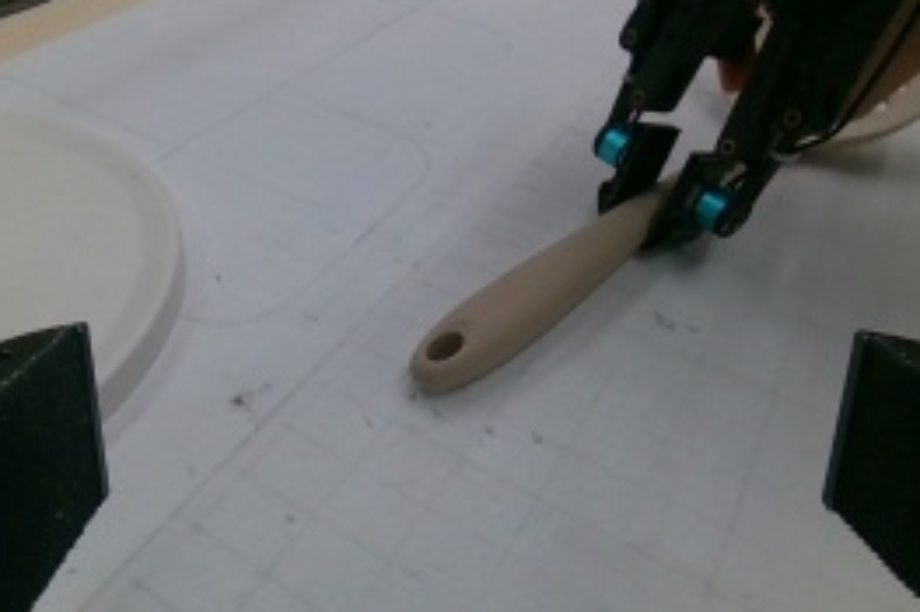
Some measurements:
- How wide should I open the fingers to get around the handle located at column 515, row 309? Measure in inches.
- 0.8 inches
